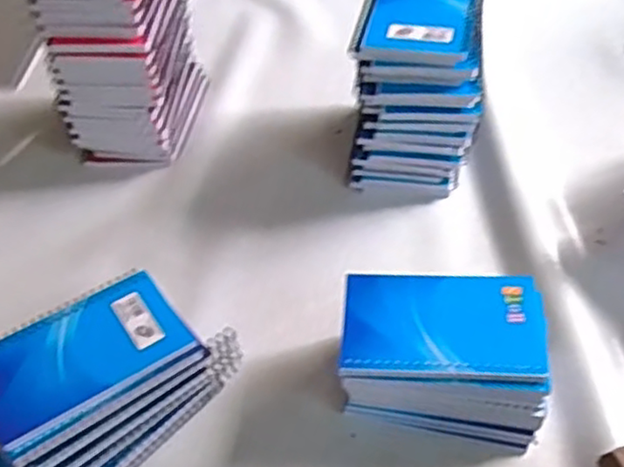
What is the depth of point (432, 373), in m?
0.431
